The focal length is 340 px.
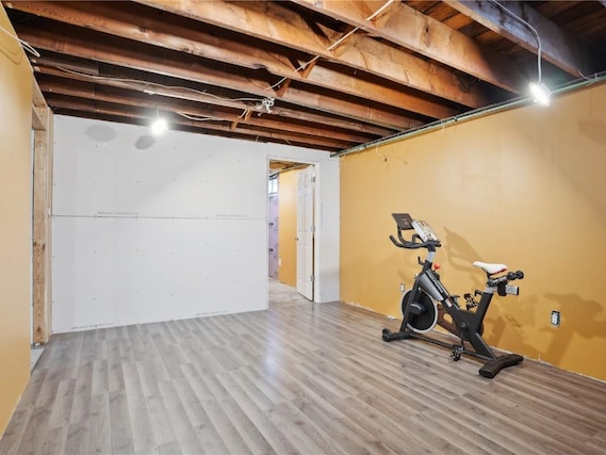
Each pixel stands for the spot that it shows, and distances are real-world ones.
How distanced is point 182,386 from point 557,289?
3.18m

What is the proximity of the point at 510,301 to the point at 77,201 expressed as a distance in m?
4.75

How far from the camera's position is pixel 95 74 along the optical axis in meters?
2.75

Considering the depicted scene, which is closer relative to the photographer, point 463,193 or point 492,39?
point 492,39

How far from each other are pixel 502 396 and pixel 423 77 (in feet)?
8.52

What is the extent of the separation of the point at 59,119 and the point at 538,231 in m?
5.10

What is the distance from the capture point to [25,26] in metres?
2.26

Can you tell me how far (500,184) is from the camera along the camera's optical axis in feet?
11.1

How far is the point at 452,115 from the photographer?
3.82 meters

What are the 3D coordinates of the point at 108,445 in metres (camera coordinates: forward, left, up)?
(1.82, 1.06, -1.19)

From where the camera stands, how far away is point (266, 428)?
6.59ft

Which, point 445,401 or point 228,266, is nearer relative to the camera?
point 445,401

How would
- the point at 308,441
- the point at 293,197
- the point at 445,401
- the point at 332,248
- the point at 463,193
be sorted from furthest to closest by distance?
the point at 293,197 > the point at 332,248 > the point at 463,193 > the point at 445,401 > the point at 308,441

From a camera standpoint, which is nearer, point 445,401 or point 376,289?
point 445,401

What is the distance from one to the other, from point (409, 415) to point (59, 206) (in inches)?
160

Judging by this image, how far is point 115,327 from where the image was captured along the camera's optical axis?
4.01 meters

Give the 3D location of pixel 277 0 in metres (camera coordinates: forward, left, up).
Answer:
(2.25, 0.17, 1.51)

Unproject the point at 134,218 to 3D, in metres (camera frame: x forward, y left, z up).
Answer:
(4.20, 2.11, 0.11)

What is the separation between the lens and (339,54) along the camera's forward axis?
2.51 metres

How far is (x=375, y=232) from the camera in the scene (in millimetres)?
4875

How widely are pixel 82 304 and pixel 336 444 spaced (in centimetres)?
342

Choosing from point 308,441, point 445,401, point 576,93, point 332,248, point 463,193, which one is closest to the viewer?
point 308,441

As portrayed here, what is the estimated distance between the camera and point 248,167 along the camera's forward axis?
16.2 ft
